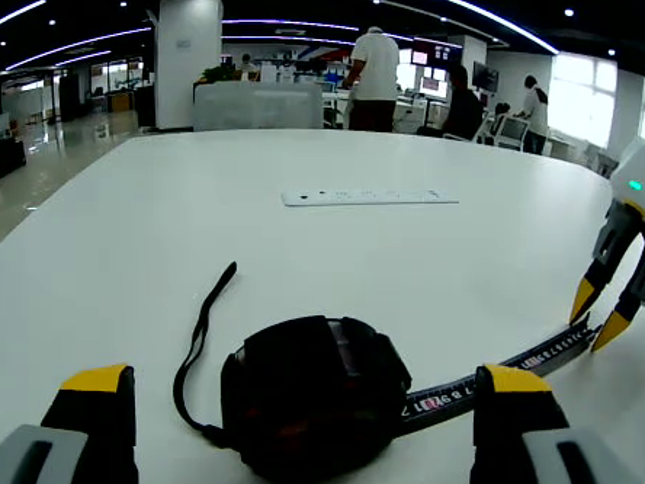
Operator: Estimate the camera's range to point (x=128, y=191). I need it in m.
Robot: Looks like 0.434 m.
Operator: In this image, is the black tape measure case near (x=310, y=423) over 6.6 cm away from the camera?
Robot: Yes
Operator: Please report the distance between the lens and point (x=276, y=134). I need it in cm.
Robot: 86.3 cm or so.
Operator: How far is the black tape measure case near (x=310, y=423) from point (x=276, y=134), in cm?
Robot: Looks like 86.5 cm.
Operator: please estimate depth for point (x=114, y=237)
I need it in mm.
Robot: It's 311 mm away.
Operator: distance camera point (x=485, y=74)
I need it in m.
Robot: Point (x=485, y=74) sits about 3.269 m away.
